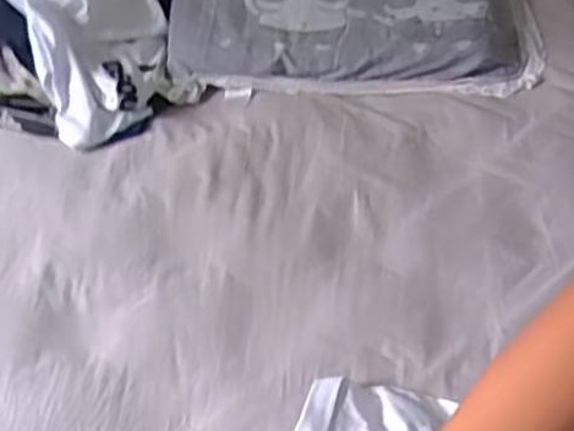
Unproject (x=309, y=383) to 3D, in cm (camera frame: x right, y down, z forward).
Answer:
(2.5, 18.9, 88.1)

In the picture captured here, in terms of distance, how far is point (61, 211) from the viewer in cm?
108.4

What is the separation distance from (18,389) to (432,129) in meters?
0.64

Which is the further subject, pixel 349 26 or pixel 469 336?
pixel 349 26

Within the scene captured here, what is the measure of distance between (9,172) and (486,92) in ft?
2.23

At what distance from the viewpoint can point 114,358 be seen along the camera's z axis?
0.94m

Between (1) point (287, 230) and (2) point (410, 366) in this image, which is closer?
(2) point (410, 366)

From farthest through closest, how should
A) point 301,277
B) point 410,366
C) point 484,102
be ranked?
point 484,102 > point 301,277 > point 410,366

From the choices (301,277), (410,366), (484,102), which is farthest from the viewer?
(484,102)

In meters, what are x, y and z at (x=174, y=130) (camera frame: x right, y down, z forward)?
(-0.163, -0.123, 1.188)

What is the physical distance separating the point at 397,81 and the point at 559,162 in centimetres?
27.4

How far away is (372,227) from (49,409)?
17.45 inches

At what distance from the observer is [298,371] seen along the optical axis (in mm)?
892

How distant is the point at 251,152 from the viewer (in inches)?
44.69

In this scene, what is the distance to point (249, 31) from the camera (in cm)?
122.0

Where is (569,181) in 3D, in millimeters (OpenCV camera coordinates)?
(373, -45, 1023)

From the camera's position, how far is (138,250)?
103.5 cm

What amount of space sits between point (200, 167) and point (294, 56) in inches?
9.00

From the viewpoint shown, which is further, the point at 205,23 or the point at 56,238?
the point at 205,23

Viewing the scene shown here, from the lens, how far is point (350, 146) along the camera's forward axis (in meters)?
1.12

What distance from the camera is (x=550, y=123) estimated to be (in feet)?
3.58

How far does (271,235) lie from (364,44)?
13.74 inches

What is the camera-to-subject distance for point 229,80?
120.4cm
